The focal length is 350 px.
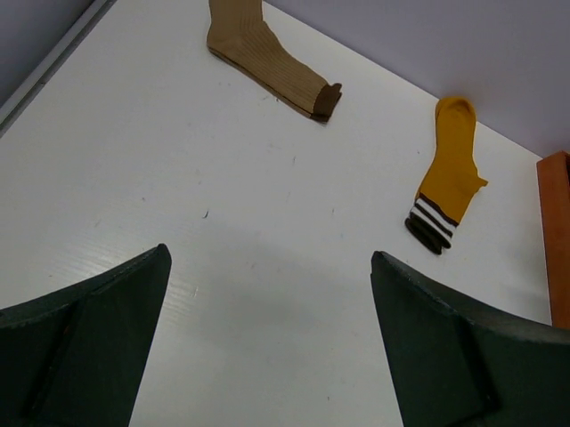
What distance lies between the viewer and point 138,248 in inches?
14.15

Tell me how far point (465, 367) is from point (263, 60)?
0.501 m

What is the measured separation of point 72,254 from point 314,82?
392 millimetres

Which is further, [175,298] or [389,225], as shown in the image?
[389,225]

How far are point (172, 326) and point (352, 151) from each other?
33.8cm

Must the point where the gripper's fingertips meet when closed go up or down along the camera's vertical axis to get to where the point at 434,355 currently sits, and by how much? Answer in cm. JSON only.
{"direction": "down", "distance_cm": 1.8}

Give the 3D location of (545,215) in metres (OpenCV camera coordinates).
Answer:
(0.466, 0.000, 0.613)

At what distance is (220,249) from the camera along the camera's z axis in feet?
1.279

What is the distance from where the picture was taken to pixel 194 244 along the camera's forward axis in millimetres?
382

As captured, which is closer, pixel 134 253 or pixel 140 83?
pixel 134 253

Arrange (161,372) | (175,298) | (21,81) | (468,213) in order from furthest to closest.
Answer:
(468,213), (21,81), (175,298), (161,372)

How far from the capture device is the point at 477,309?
85 millimetres

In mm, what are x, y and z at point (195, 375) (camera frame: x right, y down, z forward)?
(-86, 156, 336)

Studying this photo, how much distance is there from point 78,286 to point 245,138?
375 mm

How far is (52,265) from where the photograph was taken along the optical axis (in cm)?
32.7

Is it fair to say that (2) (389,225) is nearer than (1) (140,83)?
No

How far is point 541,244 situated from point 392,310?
62.0cm

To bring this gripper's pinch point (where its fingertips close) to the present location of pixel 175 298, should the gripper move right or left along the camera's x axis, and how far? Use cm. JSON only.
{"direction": "left", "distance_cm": 10.4}

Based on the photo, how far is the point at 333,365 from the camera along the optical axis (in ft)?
1.274

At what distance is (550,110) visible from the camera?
1.929ft

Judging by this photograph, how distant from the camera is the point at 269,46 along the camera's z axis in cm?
50.3

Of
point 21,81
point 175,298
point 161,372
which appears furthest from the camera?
point 21,81

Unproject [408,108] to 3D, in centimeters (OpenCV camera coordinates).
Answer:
(21.3, -18.2, 59.2)

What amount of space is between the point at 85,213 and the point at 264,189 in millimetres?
199

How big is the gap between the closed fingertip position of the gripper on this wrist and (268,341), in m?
0.253

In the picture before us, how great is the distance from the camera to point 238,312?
37.3 centimetres

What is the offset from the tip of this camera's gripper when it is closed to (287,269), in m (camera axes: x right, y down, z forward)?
(0.010, 0.046, 0.260)
